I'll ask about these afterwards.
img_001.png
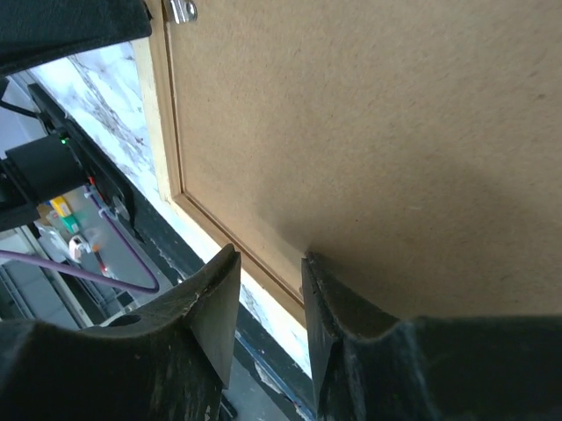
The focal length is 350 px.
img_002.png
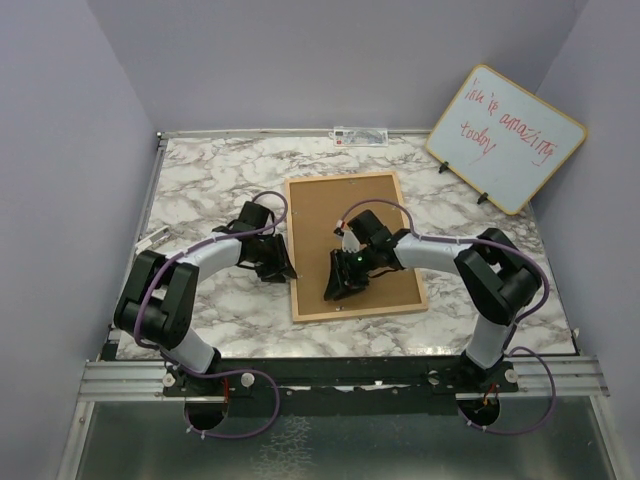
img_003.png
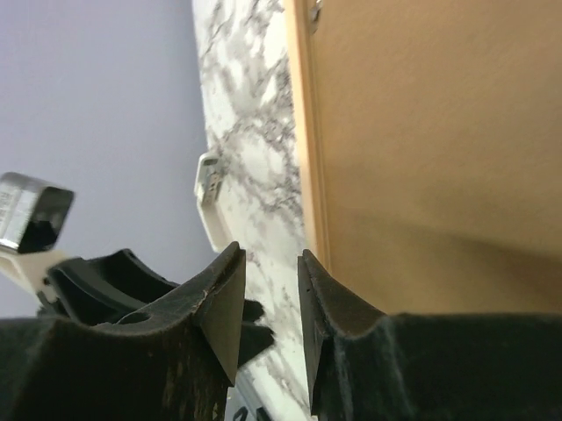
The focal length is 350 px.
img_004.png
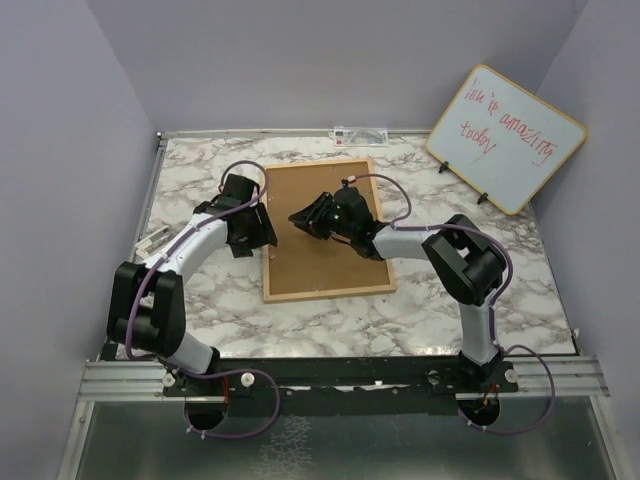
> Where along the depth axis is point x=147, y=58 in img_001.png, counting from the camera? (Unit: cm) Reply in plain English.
It's 14.8 cm away.
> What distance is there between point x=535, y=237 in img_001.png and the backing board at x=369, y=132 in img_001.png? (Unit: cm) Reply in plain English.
Around 4.8 cm, point to point.
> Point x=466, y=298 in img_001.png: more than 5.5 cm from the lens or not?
yes
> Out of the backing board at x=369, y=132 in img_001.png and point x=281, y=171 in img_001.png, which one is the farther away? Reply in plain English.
Point x=281, y=171 in img_001.png.
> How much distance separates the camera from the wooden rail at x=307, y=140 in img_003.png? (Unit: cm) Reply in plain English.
Estimated at 24.1 cm.
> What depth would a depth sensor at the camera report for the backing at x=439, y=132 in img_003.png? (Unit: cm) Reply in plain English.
15.3 cm from the camera.
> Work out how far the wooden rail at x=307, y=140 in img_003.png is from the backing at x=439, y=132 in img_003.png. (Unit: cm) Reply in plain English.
I get 10.3 cm.
